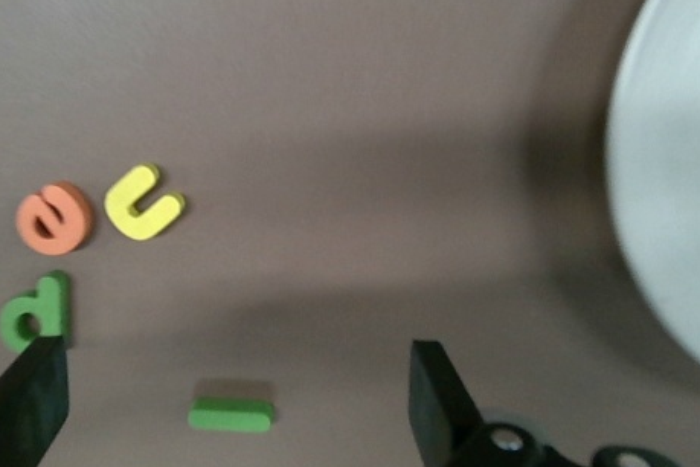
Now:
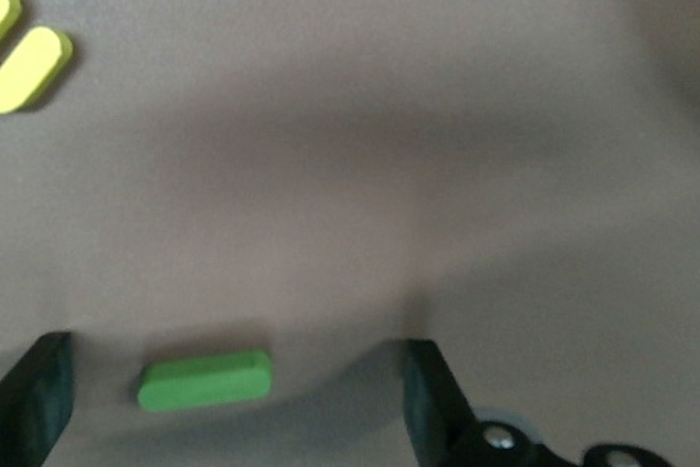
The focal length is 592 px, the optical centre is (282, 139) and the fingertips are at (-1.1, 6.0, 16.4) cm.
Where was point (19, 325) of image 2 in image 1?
[123, 358]
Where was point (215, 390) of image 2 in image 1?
[235, 421]
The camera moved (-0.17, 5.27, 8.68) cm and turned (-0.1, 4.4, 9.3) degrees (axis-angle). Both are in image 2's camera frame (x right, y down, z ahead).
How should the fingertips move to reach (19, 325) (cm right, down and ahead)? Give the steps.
Match in image 1: (123, 358)
Lens distortion: small
With the camera's turn undone = (123, 358) rotated by (0.1, -4.4, -9.3) degrees = (112, 389)
Parallax in x = 112 - 19 = 93 px
Pixels from centre = 112 - 282 = -170 px
Depth = (focal length * move right - pixels from centre * move ahead) / parallax = (592 * (-0.17) - (-170) * 8.68) / 93 = (-100.64 - (-1475.6)) / 93 = 1374.96 / 93 = 14.8 cm
Right of the camera = (x - centre x) * depth / focal length = (19 - 282) * 14.8 / 592 = -6.6 cm
Down from the camera = (y - centre y) * depth / focal length = (325 - 139) * 14.8 / 592 = 4.7 cm
Offset = (right, down, depth) - fingertips = (-6.6, 4.7, 14.8) - (-1.1, 6.0, 16.4) = (-5.5, -1.3, -1.6) cm
Would closing now pinch that exact spot? no
